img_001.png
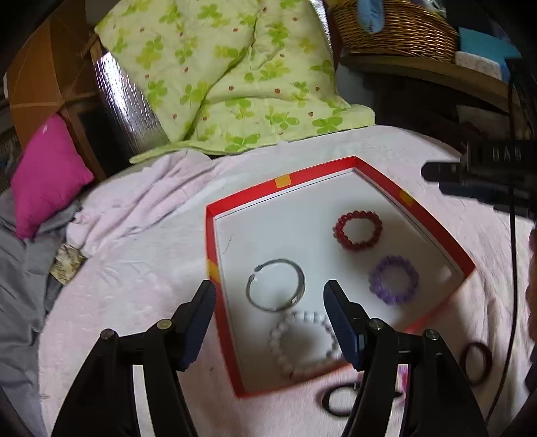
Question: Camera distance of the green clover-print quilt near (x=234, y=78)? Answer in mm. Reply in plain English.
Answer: Depth: 594 millimeters.

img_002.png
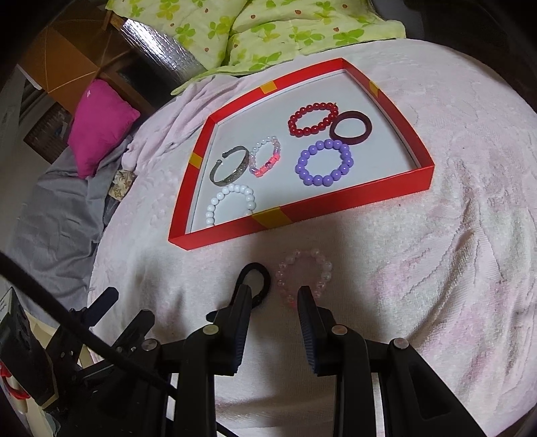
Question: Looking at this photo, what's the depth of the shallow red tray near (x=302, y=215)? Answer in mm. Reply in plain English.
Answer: The shallow red tray near (x=302, y=215) sits about 168 millimeters away.

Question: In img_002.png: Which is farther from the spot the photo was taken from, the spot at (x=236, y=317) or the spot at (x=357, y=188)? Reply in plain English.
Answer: Looks like the spot at (x=357, y=188).

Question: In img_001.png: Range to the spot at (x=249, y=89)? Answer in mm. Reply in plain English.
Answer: I'd estimate 590 millimeters.

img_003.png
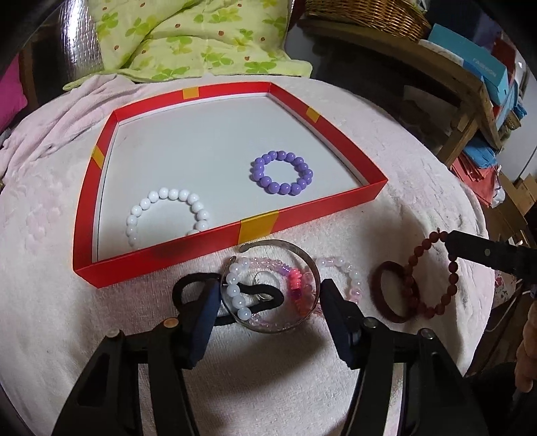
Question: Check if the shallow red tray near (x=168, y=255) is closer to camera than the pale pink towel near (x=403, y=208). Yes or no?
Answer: yes

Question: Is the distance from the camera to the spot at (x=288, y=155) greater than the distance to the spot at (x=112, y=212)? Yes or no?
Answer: yes

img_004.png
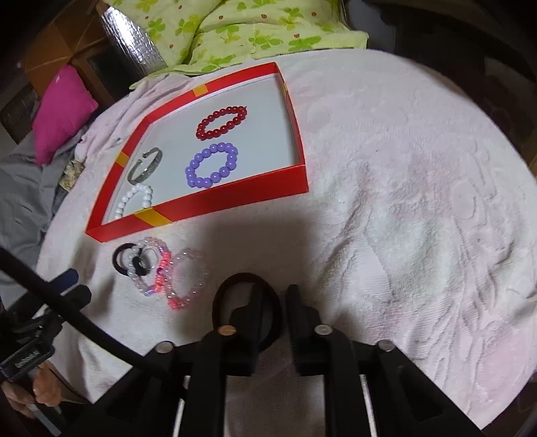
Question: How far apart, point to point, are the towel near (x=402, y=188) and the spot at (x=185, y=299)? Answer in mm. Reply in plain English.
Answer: About 192 millimeters, straight-line.

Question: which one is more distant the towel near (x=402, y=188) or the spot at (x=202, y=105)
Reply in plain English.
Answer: The spot at (x=202, y=105) is further.

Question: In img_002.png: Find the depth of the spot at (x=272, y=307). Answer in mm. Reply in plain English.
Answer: Close to 159 millimeters.

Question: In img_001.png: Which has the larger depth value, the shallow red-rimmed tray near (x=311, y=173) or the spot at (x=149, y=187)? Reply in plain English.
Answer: I think the spot at (x=149, y=187).

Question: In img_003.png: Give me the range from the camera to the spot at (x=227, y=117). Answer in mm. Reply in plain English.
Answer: It's 240 millimeters away.

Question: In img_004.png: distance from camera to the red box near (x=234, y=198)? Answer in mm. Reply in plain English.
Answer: I'd say 154 millimeters.

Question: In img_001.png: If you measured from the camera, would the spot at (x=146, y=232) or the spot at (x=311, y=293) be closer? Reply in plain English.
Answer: That's the spot at (x=311, y=293).

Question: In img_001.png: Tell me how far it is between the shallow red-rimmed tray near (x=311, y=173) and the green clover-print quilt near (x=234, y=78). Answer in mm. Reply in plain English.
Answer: approx 571 millimeters

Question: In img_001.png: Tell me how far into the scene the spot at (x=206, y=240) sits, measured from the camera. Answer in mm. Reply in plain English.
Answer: Maybe 253 millimeters.

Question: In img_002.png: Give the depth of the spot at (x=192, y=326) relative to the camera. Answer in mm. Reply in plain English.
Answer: It's 190 millimeters away.

